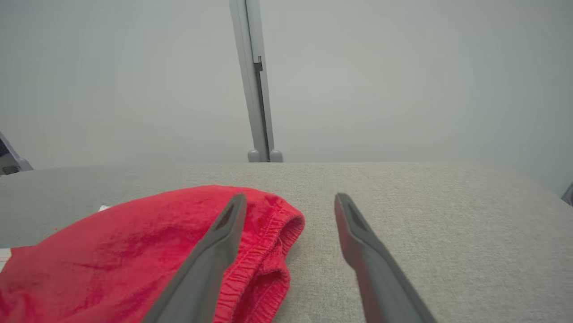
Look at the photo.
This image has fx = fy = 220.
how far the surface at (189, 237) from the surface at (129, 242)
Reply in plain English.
Measured point to point, the surface at (189, 237) and the surface at (129, 242) are 1.7 inches apart.
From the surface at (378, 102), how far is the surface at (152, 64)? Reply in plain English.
The 3D distance between the surface at (378, 102) and the surface at (152, 64) comes to 24.7 inches.
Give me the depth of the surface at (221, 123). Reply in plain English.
Seen from the camera, the surface at (221, 123) lies at a depth of 26.7 inches.
